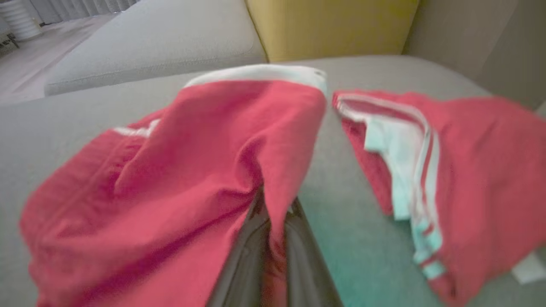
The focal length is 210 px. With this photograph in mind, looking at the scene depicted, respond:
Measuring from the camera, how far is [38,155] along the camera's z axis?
197mm

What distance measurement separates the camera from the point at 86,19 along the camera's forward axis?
2.57 meters

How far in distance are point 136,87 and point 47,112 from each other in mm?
115

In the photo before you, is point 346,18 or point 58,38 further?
point 58,38

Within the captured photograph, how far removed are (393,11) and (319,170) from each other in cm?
43.5

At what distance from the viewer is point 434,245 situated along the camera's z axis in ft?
0.37

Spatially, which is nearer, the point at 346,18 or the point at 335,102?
the point at 335,102

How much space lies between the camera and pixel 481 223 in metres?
0.12

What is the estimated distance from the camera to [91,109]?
254 mm

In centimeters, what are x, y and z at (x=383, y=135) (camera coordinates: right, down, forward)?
(7.7, -2.5, 14.7)

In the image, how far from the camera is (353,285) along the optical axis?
0.12 m

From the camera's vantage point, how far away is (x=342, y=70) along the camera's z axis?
30.8 cm

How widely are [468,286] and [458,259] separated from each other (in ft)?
0.05

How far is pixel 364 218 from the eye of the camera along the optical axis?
0.476 ft

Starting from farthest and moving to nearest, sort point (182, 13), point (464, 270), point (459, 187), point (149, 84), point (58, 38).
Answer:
1. point (58, 38)
2. point (182, 13)
3. point (149, 84)
4. point (459, 187)
5. point (464, 270)

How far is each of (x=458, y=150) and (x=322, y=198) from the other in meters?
0.10

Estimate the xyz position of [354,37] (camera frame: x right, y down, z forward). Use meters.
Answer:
(0.165, -0.271, 0.422)

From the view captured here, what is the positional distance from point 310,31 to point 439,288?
1.498ft

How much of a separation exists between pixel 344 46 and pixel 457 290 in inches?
18.09

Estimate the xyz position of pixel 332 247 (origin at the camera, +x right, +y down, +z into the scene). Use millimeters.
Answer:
(38, 49, 135)

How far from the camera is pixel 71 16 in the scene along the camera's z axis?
2.65 m

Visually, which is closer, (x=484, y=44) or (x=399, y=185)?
(x=399, y=185)

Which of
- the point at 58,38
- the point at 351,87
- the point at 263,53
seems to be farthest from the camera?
the point at 58,38
